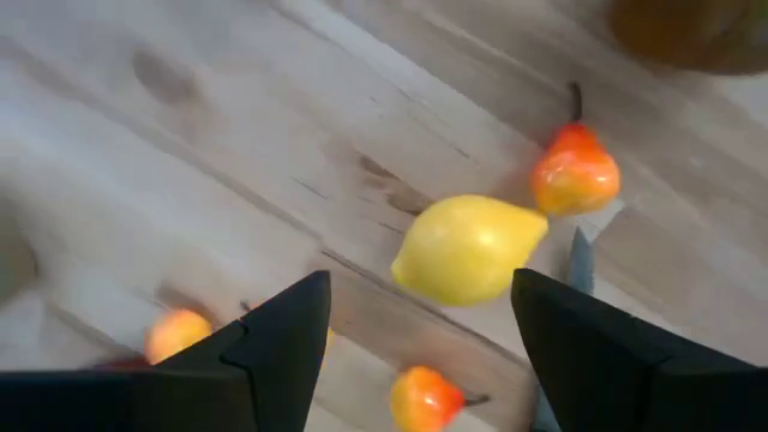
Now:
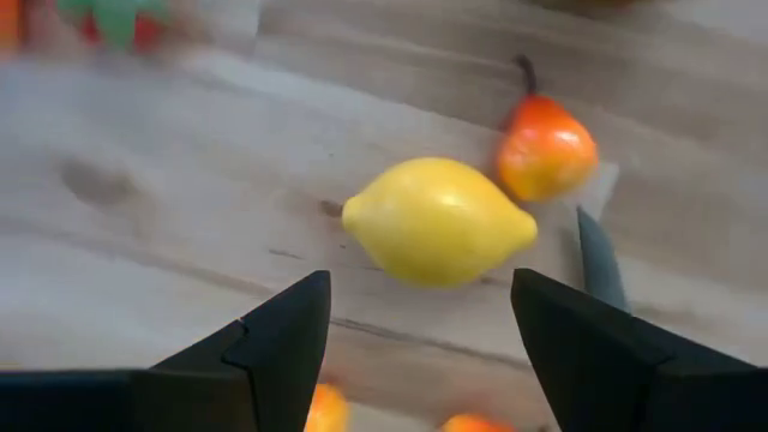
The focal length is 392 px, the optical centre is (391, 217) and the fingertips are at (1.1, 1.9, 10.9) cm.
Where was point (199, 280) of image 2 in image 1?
[230, 190]
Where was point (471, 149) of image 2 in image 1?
[509, 154]
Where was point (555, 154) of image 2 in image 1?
[582, 181]
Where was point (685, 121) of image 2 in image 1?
[695, 184]
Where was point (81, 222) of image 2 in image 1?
[137, 108]
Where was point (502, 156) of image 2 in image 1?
[534, 168]
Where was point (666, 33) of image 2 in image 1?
[707, 104]
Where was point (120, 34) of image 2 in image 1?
out of view
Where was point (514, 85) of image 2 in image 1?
[561, 107]
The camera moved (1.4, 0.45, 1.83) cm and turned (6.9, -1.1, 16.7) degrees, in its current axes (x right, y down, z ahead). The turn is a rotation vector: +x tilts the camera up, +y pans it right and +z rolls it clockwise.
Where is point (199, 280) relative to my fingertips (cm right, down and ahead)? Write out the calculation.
In image 1: (230, 190)
Lens distortion: small
Corrected for the turn = (230, 190) rotated by (-6.9, 1.1, -16.7) degrees = (244, 283)
Shift in x = 244 - 199 = 45 px
Pixels from centre = 244 - 391 = -147 px
Depth = (focal length · move right - pixels from centre · move ahead) / shift = (392 · 1.4 - (-147) · 1.83) / 45 = (548.8 - (-269.01)) / 45 = 817.81 / 45 = 18.2 cm
Right of the camera = (x - centre x) · depth / focal length = (199 - 391) · 18.2 / 392 = -8.9 cm
Down from the camera = (y - centre y) · depth / focal length = (280 - 217) · 18.2 / 392 = 2.9 cm
Offset = (right, down, depth) - fingertips = (-8.9, 2.9, 18.2) - (1.1, 1.9, 10.9) = (-10.0, 1.0, 7.3) cm
If I closed now, would that point be between the fingertips? no
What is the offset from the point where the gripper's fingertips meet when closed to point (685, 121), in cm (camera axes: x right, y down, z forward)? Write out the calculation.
In image 1: (695, 184)
Lens distortion: small
Corrected for the turn = (695, 184) rotated by (-6.9, 1.1, -16.7) degrees = (686, 144)
Shift in y = 144 - 121 = 23 px
Pixels from centre = 144 - 217 = -73 px
Depth = (focal length · move down - pixels from centre · move ahead) / shift = (392 · 0.45 - (-73) · 1.83) / 23 = (176.4 - (-133.59)) / 23 = 309.99 / 23 = 13.5 cm
Right of the camera ≈ 10.3 cm
Down from the camera ≈ -3.3 cm
Offset = (right, down, depth) - fingertips = (10.3, -3.3, 13.5) - (1.1, 1.9, 10.9) = (9.2, -5.2, 2.6) cm
If I closed now, would that point be between the fingertips? no
